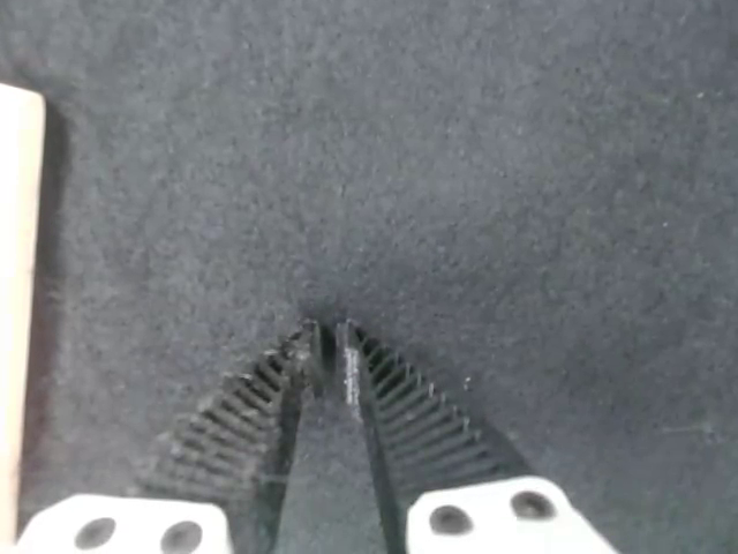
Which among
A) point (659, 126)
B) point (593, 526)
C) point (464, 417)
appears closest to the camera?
point (464, 417)

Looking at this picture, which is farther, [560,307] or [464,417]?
[560,307]

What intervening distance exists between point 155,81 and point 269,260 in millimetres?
44

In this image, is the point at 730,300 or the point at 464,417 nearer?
the point at 464,417

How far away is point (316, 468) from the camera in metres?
0.130

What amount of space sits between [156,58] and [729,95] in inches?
4.83

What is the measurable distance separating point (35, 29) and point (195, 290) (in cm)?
6.2

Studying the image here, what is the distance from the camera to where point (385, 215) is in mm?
118

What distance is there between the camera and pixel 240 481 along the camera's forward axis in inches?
3.22

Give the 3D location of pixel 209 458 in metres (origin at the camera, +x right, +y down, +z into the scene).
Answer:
(-0.025, 0.031, 0.086)

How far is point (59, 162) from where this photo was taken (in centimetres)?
11.3

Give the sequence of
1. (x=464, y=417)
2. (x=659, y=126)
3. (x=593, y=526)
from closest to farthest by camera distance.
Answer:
(x=464, y=417), (x=659, y=126), (x=593, y=526)

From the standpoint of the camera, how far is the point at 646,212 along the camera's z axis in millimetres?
120

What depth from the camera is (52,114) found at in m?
0.110

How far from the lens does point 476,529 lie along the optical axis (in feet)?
0.236

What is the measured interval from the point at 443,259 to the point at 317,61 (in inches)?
2.00

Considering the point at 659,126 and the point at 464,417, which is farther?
the point at 659,126

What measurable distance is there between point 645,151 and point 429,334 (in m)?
0.063

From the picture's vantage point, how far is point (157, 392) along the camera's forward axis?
0.127m

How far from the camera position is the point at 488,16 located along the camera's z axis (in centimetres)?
10.8

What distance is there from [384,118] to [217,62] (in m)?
0.036

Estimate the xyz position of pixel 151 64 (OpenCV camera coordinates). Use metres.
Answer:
(-0.043, -0.042, 0.108)

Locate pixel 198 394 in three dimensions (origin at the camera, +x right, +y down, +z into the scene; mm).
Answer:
(-40, 30, 128)
